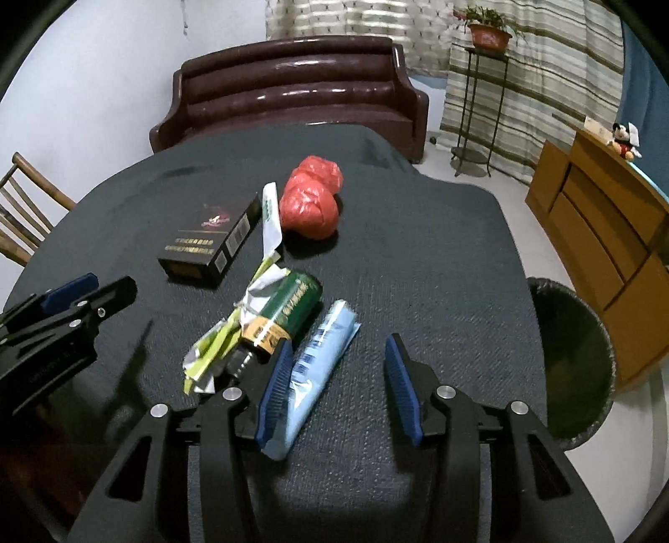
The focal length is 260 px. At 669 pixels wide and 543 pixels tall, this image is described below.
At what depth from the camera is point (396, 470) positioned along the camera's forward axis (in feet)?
0.30

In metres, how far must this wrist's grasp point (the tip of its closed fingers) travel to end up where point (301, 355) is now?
0.02

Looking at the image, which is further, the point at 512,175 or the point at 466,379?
the point at 512,175

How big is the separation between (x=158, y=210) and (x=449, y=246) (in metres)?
0.31

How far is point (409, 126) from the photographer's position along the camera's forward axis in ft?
4.55

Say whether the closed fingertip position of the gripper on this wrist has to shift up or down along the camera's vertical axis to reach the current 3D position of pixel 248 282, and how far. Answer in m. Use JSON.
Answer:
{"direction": "up", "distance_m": 0.036}

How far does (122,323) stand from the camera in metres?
0.14

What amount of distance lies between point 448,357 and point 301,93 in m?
1.99

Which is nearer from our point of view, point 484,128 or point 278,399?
point 278,399

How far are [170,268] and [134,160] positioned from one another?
6.672 feet

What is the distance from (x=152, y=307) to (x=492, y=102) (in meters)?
2.09

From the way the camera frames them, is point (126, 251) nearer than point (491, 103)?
Yes

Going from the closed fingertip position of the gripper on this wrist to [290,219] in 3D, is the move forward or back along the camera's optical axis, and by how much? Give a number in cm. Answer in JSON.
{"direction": "forward", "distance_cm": 3.8}

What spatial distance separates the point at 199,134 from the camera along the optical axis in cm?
135.9

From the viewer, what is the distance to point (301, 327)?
0.14 meters

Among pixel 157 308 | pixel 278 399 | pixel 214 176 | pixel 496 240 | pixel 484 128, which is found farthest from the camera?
pixel 484 128

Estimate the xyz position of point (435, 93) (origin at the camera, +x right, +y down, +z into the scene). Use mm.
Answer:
(800, -1550, 1586)

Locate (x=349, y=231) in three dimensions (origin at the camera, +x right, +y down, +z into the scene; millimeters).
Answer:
(9, -39, 198)

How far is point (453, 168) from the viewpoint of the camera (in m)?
1.59

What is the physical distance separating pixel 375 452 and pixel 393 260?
4.86 inches

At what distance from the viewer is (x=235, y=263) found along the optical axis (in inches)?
7.10

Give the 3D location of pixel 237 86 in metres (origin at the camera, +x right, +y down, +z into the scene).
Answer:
(-0.770, -1.496, 1.433)

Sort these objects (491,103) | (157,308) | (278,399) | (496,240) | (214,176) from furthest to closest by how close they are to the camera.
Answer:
(491,103)
(214,176)
(496,240)
(157,308)
(278,399)

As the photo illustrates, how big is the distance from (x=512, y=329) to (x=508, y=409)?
3.65 inches

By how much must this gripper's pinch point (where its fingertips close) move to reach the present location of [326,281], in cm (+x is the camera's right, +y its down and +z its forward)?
(-0.9, -3.7, 3.7)

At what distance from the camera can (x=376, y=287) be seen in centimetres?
16.1

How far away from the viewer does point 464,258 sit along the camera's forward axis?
0.17 meters
